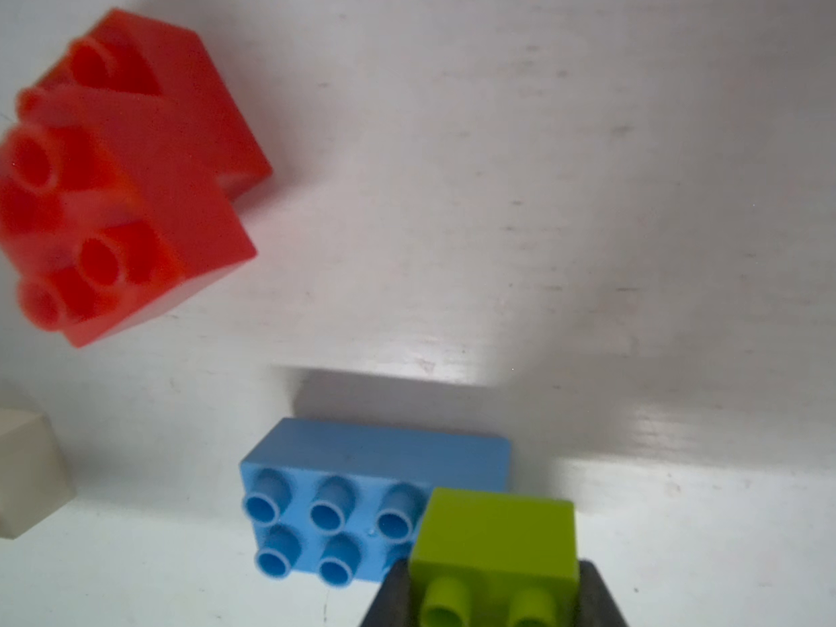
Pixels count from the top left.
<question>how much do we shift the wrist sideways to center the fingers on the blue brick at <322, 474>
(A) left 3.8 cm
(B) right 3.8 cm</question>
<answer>(A) left 3.8 cm</answer>
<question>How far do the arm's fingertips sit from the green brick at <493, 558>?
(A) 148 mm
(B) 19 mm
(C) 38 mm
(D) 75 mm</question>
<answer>(B) 19 mm</answer>
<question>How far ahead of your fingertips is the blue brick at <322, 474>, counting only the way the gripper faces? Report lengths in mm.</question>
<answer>16 mm.</answer>
